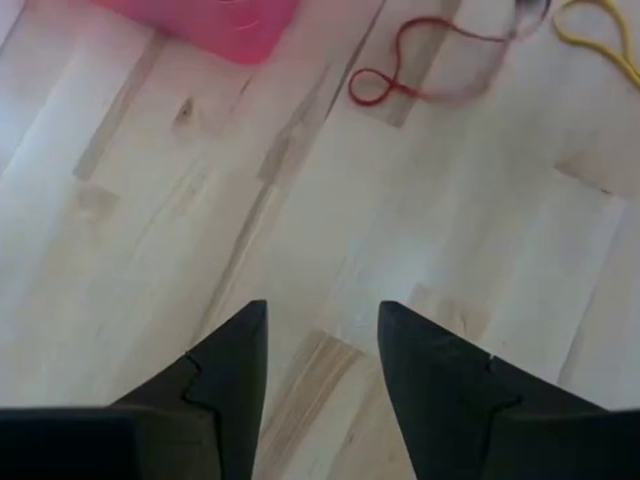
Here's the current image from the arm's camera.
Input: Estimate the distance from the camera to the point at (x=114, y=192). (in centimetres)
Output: 26.4
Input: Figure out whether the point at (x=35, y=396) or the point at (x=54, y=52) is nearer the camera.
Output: point at (x=35, y=396)
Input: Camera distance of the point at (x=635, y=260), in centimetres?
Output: 25.5
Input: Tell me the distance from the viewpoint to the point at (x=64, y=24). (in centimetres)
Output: 28.5
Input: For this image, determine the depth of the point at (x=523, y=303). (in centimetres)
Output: 25.1
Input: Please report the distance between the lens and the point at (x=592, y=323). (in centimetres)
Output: 24.9
